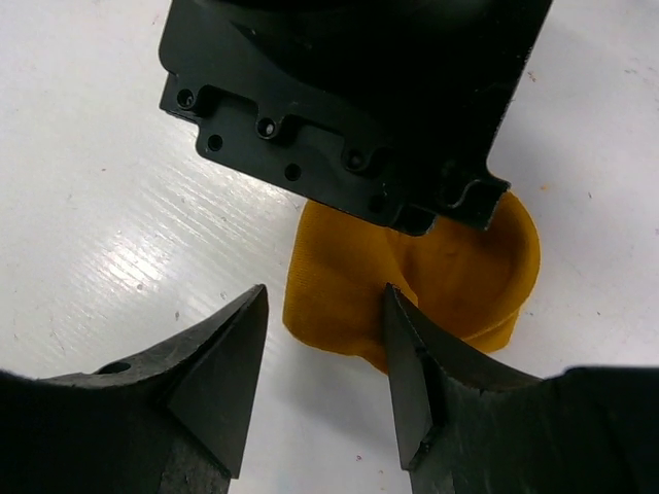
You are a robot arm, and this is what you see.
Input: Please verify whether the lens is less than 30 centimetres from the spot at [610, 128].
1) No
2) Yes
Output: 2
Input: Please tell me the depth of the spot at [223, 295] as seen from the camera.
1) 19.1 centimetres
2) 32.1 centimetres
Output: 1
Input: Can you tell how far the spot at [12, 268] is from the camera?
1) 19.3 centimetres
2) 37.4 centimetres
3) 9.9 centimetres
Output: 1
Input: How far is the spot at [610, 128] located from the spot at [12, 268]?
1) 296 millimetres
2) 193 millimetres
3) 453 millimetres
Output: 1
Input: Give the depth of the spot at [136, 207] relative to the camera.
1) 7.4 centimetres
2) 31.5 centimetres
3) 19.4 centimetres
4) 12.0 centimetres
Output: 3
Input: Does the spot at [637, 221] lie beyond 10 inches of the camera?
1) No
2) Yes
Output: 1
